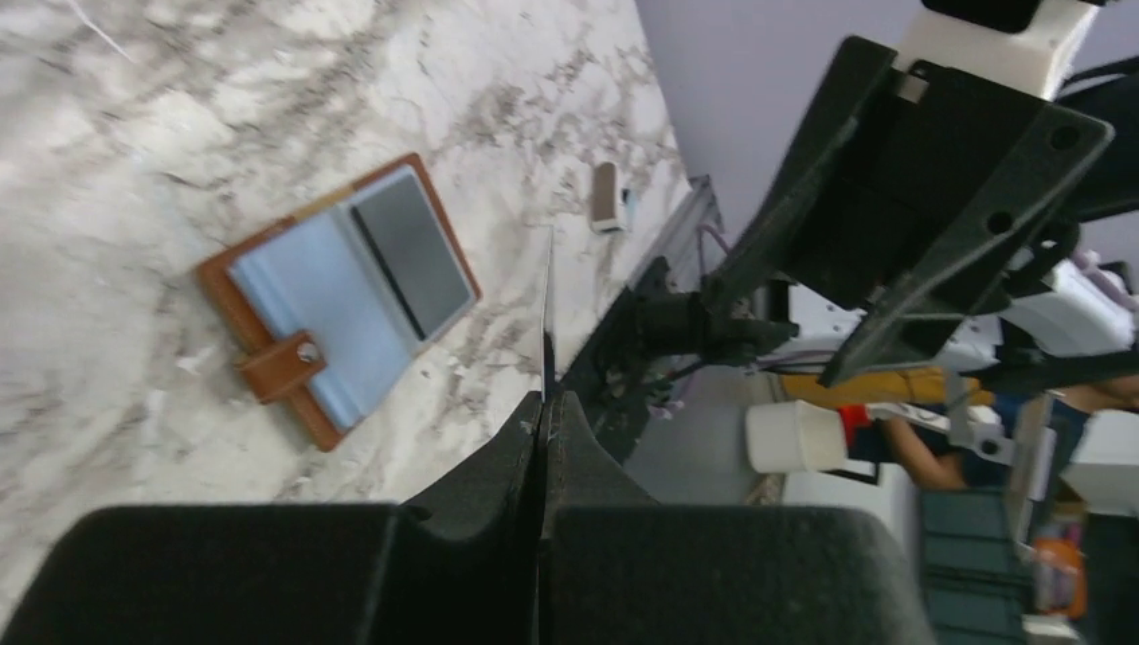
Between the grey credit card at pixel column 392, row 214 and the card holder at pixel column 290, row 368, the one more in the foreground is the card holder.
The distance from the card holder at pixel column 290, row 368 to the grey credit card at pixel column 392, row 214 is 11.2 centimeters.
